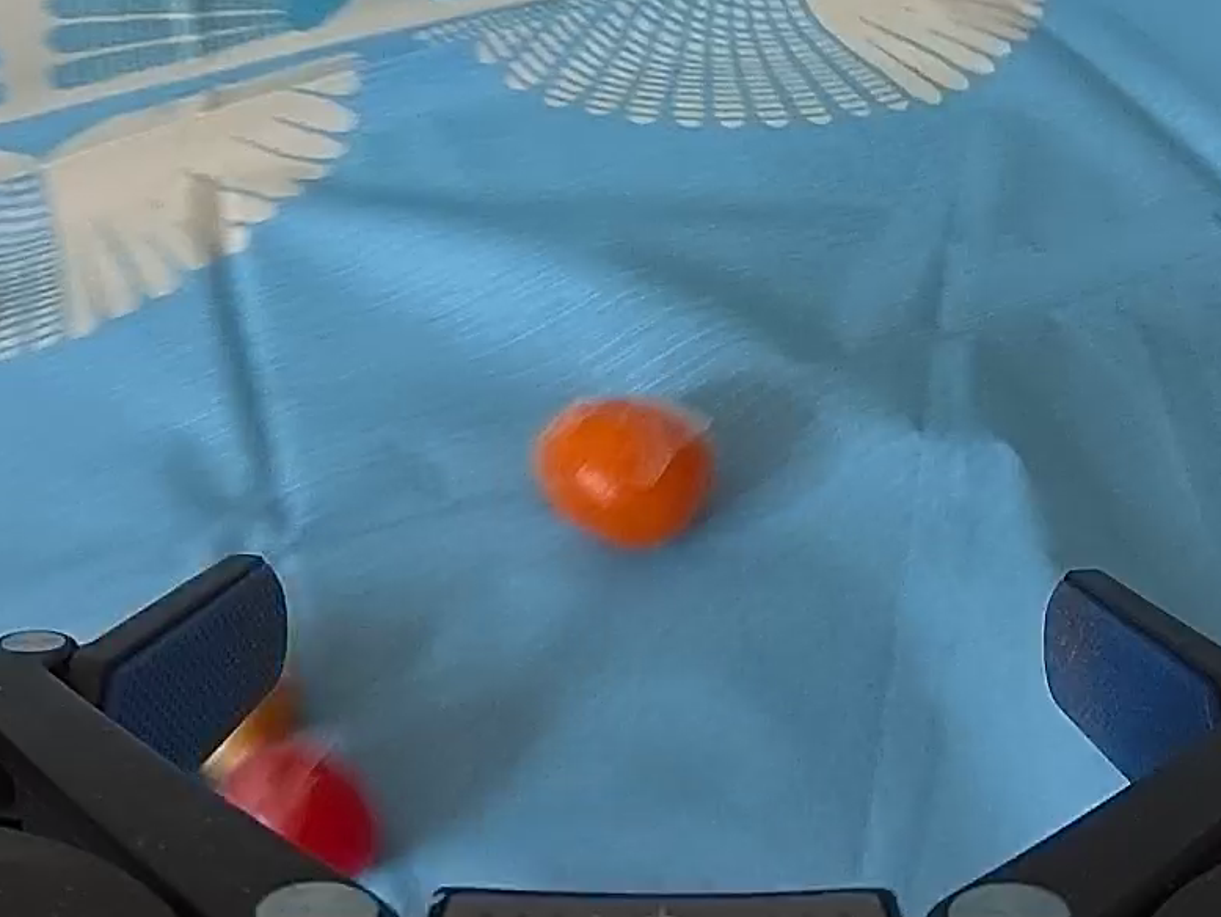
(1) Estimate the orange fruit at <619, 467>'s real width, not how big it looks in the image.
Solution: 1.6 in
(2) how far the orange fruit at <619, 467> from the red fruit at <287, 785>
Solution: 3.9 in
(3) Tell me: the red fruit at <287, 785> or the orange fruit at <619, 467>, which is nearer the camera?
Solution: The red fruit
